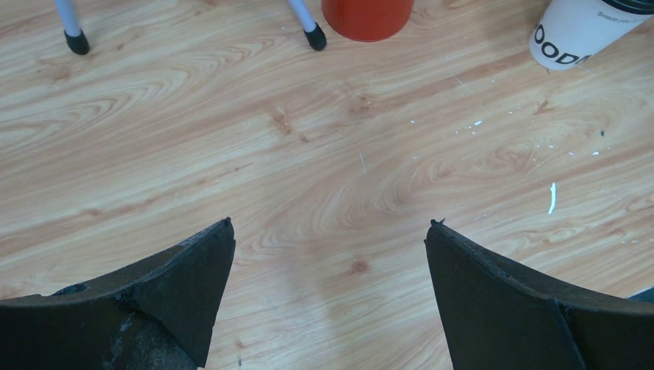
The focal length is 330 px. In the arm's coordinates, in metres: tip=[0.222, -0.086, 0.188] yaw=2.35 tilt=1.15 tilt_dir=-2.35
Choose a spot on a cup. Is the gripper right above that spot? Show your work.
Cup: pixel (366, 19)
Going straight down, the gripper lands at: (334, 254)
Offset right in the picture ≈ 0.031 m
Offset up in the picture ≈ 0.239 m
Picture right, in the arm's axes = (cos(yaw), sin(yaw)) = (cos(2.35), sin(2.35)) = (-0.703, 0.711)
Picture up, in the arm's axes = (-sin(yaw), cos(yaw)) = (-0.711, -0.703)
Move = offset right × picture right + offset up × picture up = 0.031 × (-0.703, 0.711) + 0.239 × (-0.711, -0.703) = (-0.192, -0.146) m
Goal = tip + move = (0.222, -0.086) + (-0.192, -0.146) = (0.030, -0.232) m
Length of the move = √((-0.192)² + (-0.146)²) = 0.241 m
Lined up (within 0.02 m)? 0.241 ≥ 0.02, so no
